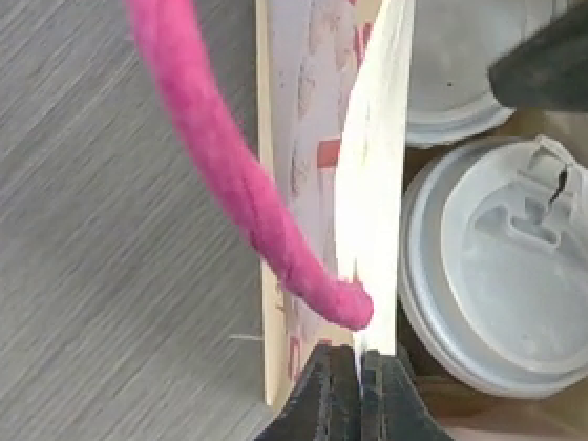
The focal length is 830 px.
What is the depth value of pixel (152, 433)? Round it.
Maybe 15 in.
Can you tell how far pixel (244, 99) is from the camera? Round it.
15 in.
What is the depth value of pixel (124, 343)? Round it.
15 in.
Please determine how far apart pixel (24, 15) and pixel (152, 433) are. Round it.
Close to 7 in.
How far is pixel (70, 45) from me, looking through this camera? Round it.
The camera is 14 in from pixel (70, 45).
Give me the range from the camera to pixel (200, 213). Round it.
Maybe 15 in.
